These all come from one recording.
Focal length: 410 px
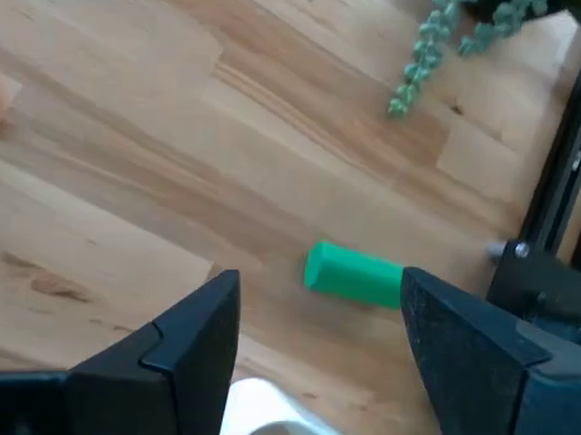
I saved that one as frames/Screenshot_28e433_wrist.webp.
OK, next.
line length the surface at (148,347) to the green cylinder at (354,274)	201 mm
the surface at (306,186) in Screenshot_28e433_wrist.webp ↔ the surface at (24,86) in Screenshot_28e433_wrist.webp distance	179 mm
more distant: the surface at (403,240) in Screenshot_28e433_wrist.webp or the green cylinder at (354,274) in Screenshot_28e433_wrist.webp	the surface at (403,240) in Screenshot_28e433_wrist.webp
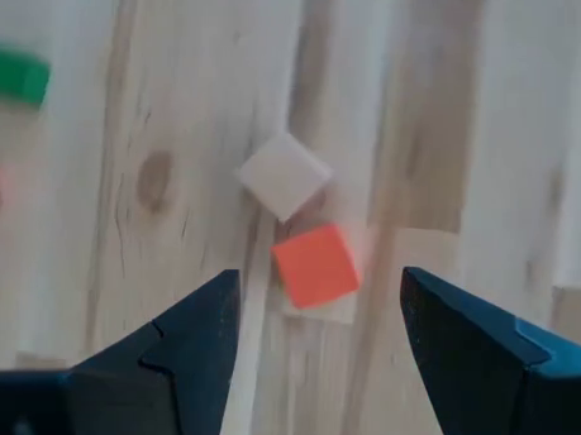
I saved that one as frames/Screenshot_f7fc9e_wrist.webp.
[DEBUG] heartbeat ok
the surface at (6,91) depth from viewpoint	208 mm
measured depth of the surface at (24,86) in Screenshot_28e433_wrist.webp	232 mm
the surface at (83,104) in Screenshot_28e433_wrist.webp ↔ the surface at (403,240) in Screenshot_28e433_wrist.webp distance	227 mm
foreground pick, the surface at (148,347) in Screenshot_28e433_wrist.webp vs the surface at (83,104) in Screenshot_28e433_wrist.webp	the surface at (148,347) in Screenshot_28e433_wrist.webp
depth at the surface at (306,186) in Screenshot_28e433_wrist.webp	276 mm
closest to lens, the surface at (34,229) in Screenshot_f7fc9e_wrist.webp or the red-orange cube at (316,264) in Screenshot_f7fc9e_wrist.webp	the red-orange cube at (316,264) in Screenshot_f7fc9e_wrist.webp
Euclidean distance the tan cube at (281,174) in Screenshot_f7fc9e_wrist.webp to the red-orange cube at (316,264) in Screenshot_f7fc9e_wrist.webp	41 mm
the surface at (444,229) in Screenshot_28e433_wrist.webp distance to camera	304 mm
